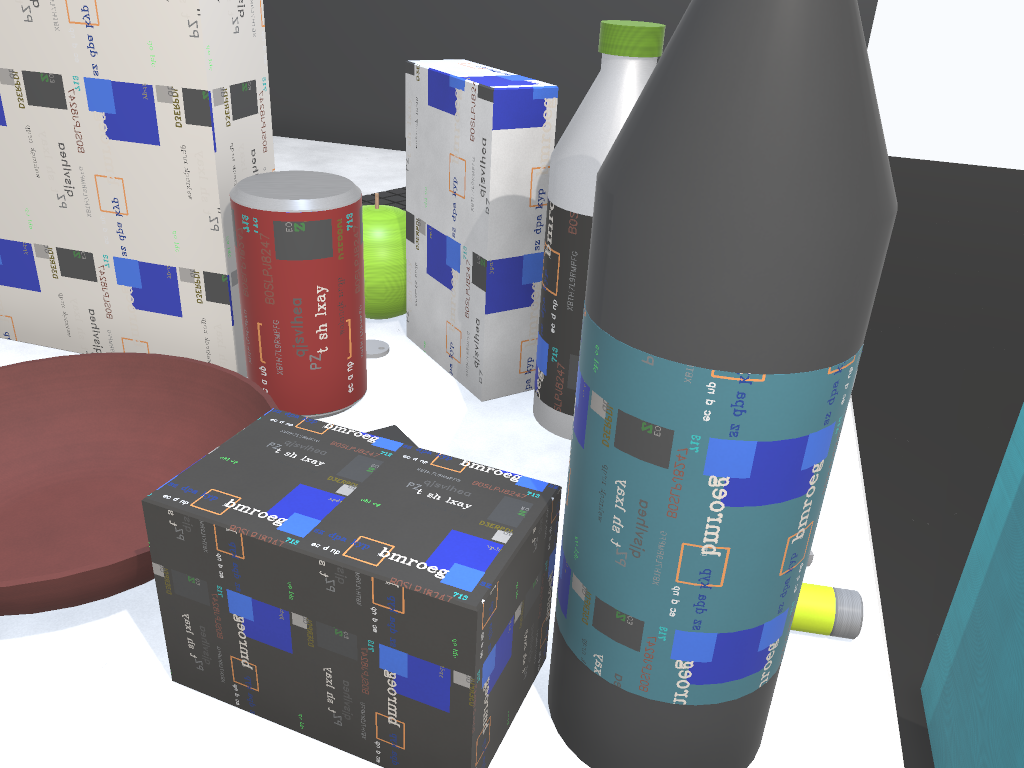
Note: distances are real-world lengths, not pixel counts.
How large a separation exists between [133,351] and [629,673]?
1.259 ft

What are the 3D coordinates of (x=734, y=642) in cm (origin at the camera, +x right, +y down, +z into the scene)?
(6.4, 7.4, 25.1)

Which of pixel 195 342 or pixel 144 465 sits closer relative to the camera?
pixel 144 465

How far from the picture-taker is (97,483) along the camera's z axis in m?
0.408

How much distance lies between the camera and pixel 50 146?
1.563 ft

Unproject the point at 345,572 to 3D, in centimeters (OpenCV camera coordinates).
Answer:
(-4.8, 5.4, 25.1)

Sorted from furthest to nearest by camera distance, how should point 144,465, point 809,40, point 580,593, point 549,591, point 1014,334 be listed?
point 1014,334 > point 144,465 > point 549,591 > point 580,593 > point 809,40

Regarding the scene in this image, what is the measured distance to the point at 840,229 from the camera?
0.197 metres

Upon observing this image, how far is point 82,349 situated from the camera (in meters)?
0.533

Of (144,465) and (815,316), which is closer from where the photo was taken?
(815,316)

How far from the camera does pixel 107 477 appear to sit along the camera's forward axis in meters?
0.413

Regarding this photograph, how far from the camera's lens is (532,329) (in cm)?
50.3

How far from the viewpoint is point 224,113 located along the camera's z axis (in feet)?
1.482

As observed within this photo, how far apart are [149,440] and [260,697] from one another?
0.181 m

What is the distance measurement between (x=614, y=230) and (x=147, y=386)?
0.997 feet

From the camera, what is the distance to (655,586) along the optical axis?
0.244m

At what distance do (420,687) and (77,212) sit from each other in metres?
0.367
